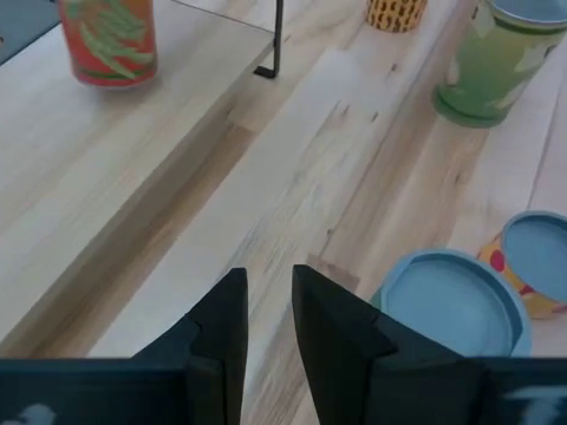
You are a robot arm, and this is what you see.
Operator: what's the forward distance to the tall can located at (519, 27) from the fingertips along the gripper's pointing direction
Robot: 20.2 cm
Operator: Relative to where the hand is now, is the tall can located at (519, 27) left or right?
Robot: right
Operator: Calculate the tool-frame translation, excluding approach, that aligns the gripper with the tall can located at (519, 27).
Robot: right: 19.2 cm, up: 9.0 cm
